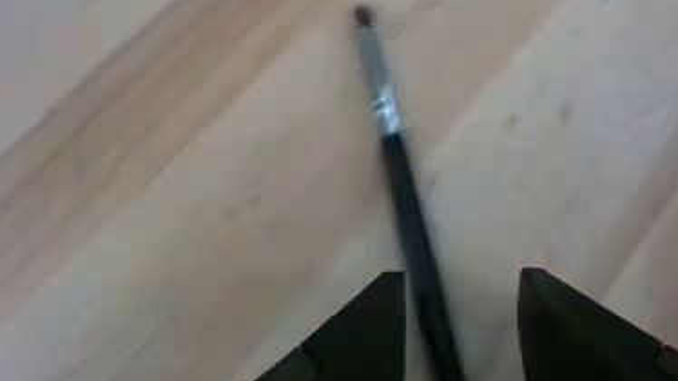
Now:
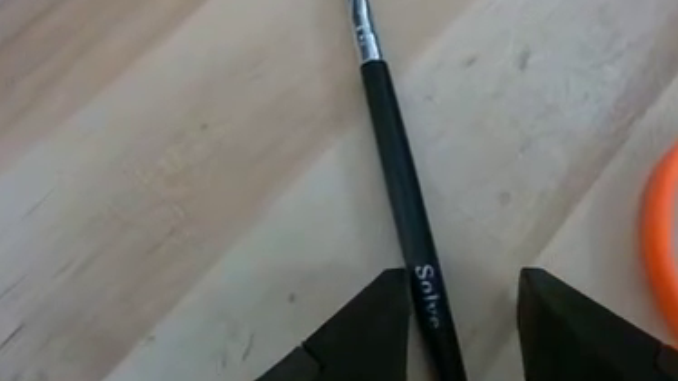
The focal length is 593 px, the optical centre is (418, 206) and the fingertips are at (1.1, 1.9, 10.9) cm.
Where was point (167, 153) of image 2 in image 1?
[225, 232]
